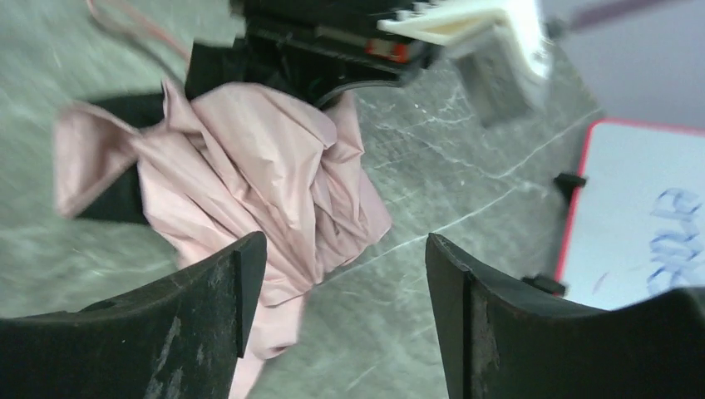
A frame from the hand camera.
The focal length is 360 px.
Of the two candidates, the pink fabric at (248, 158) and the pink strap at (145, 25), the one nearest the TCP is the pink fabric.
